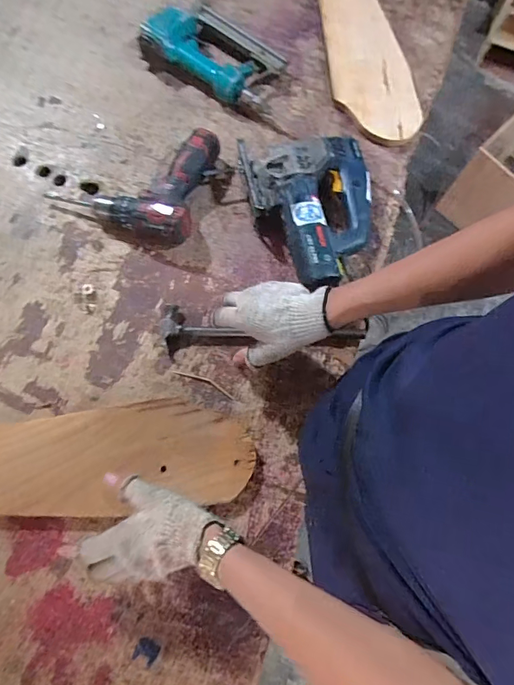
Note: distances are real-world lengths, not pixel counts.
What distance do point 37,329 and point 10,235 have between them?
0.170m

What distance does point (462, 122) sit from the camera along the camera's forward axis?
5.489 ft

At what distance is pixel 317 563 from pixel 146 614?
9.19 inches

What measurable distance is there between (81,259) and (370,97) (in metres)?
0.581

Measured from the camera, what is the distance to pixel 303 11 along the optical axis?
32.17 inches

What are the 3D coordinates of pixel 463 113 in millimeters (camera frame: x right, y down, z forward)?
(826, -915, 1679)

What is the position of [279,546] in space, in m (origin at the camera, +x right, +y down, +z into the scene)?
(0.031, 0.274, 0.563)

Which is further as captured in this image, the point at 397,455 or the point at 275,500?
the point at 275,500

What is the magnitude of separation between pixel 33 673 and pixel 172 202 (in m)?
0.643

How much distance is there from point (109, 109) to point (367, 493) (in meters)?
0.757

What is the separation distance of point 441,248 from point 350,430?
0.702ft

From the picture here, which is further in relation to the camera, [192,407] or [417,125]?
[417,125]

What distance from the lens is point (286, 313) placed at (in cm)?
49.9

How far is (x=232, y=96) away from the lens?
72.6 cm

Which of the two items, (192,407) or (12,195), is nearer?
(192,407)

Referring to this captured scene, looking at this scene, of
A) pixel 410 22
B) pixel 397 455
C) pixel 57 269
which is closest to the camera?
pixel 397 455

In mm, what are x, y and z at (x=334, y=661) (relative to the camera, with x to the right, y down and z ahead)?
(62, 255, 335)

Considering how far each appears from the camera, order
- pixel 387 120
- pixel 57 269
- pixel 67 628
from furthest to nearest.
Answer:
pixel 387 120
pixel 57 269
pixel 67 628

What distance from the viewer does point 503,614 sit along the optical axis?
0.226 metres

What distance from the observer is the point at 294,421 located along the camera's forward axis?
0.612m

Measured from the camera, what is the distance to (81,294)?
0.646 metres

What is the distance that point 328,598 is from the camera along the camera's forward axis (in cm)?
38.4

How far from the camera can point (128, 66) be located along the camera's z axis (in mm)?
765
